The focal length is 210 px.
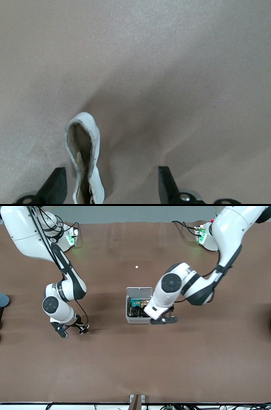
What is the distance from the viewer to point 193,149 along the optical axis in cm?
15.7

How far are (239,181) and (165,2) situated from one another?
0.138 m

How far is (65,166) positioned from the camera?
0.529 feet

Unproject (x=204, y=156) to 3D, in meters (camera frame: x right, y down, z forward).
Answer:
(0.050, 0.039, 0.158)

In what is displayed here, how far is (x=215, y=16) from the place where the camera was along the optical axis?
5.40 inches

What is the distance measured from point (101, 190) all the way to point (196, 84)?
0.104 metres

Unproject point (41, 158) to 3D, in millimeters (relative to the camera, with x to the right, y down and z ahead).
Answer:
(-72, 43, 161)

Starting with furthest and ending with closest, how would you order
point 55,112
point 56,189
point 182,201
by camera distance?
1. point 55,112
2. point 56,189
3. point 182,201

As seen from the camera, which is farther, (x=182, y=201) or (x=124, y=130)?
(x=124, y=130)

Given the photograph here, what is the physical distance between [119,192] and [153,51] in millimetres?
109

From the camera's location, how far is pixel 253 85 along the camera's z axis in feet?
0.480

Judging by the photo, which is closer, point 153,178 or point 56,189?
point 56,189

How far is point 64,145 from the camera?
158 mm

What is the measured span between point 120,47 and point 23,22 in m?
0.068

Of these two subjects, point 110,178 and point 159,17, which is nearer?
point 159,17

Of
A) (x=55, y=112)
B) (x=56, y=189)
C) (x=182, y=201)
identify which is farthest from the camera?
(x=55, y=112)

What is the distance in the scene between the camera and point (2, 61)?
14.6 cm

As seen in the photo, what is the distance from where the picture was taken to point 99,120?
15.3 centimetres

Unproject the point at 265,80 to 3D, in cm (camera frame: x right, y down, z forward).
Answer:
(8.7, -1.5, 14.6)

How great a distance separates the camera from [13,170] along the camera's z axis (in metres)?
0.163

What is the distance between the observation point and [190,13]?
13.7 cm

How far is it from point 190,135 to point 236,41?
0.232ft

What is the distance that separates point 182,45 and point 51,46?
8.9 cm
